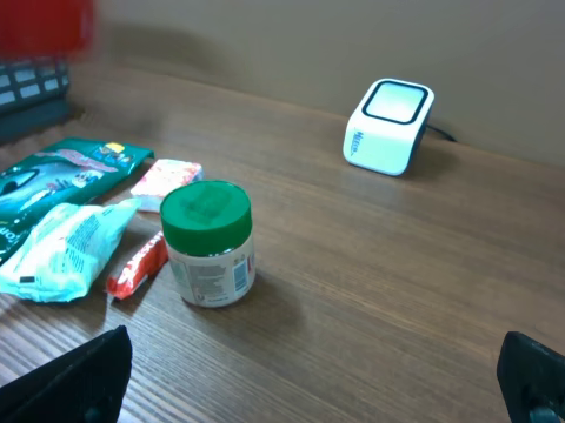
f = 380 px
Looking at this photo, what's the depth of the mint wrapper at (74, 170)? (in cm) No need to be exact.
43 centimetres
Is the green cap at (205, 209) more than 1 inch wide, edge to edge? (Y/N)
Y
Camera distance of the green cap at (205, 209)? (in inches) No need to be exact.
11 inches
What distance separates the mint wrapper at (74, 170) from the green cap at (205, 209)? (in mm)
250 millimetres
